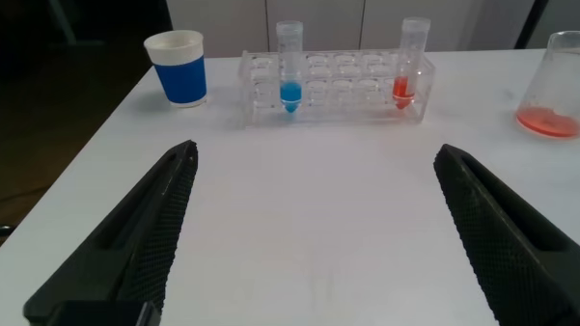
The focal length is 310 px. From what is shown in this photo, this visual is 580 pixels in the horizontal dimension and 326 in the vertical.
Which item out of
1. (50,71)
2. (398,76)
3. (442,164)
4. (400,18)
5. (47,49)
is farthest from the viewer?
(47,49)

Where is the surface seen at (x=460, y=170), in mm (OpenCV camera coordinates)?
(56, 2, 102)

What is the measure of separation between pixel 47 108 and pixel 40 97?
7.89 inches

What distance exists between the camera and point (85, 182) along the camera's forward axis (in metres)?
0.343

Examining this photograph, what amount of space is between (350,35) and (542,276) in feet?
4.592

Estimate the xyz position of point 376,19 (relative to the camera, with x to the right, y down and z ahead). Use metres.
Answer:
(0.348, -0.575, 1.253)

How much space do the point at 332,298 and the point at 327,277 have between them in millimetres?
18

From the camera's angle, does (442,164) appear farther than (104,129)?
No

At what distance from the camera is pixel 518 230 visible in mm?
79

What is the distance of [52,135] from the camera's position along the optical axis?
5.964 ft

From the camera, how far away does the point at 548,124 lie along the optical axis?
1.244 ft

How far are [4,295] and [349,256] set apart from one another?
0.910 feet

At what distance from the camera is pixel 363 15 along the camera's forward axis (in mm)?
1280

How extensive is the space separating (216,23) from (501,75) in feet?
3.265

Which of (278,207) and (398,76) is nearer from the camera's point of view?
(278,207)

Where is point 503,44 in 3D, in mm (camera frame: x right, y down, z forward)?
(839, -465, 1228)

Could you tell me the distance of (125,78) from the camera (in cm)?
235.4

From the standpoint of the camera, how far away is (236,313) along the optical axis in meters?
0.229

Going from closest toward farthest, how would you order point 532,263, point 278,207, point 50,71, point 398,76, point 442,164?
point 532,263 < point 442,164 < point 278,207 < point 398,76 < point 50,71

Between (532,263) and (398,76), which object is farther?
(398,76)

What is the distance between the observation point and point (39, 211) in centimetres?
31.1

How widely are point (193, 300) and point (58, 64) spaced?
315.8cm

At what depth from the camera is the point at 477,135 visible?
0.393 m
